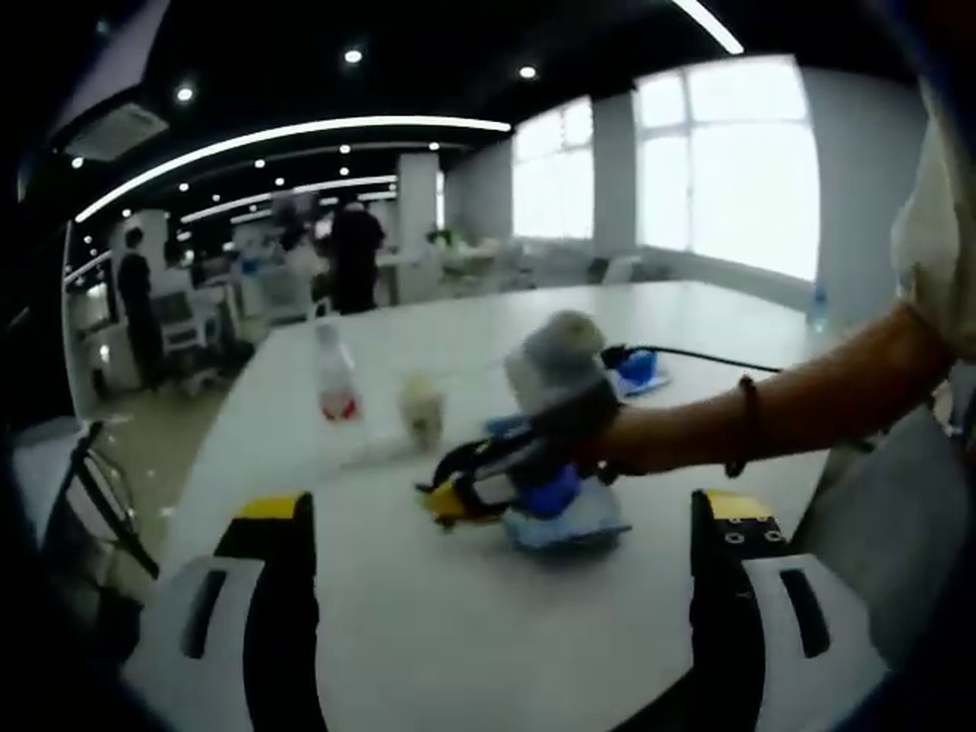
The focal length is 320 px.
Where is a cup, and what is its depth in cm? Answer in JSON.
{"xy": [423, 409], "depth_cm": 35.8}
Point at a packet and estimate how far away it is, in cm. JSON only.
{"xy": [572, 526], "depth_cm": 26.9}
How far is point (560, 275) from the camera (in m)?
2.856
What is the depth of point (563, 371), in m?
0.208
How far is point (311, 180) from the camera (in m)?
4.816
